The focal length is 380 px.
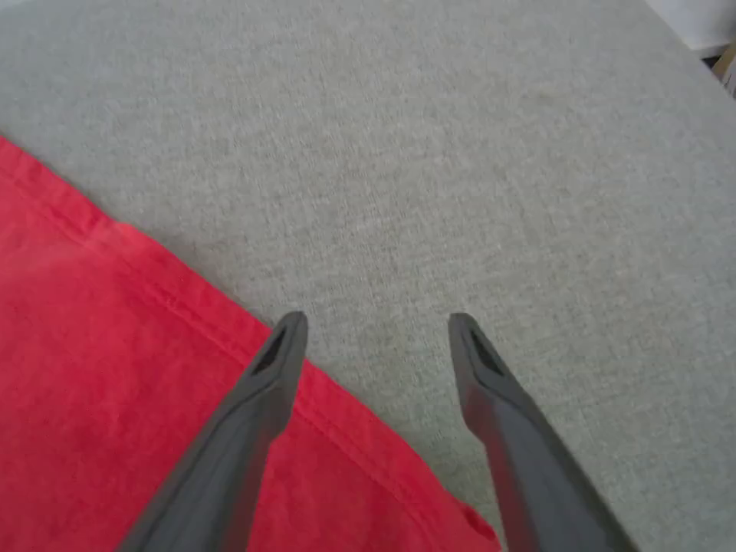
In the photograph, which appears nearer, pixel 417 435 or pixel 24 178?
pixel 417 435

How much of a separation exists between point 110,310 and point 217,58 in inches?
6.90

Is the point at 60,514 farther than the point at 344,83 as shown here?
No

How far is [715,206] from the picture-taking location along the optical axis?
190 millimetres

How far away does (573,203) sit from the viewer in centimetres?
19.1

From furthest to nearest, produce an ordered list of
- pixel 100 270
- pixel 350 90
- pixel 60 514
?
pixel 350 90
pixel 100 270
pixel 60 514

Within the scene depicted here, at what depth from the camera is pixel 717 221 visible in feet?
0.609

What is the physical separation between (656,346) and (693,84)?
18.9cm

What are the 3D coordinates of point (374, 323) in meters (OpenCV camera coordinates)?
(0.003, 0.021, 0.165)

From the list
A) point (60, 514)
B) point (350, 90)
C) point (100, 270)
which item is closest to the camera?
point (60, 514)

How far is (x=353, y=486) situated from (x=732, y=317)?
0.605 ft

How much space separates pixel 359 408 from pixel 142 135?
0.191m

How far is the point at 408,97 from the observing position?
0.741 ft

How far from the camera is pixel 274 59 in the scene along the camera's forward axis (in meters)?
0.244

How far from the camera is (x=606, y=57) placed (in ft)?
0.802

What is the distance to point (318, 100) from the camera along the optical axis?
0.736 ft

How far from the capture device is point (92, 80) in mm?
240

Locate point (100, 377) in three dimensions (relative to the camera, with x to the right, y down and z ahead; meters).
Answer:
(-0.112, 0.043, 0.160)

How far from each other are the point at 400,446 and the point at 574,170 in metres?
0.167

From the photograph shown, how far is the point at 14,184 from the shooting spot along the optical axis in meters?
0.194

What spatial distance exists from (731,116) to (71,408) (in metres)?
0.380

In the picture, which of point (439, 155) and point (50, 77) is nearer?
point (439, 155)

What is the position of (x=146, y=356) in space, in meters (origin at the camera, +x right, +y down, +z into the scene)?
(-0.095, 0.034, 0.164)
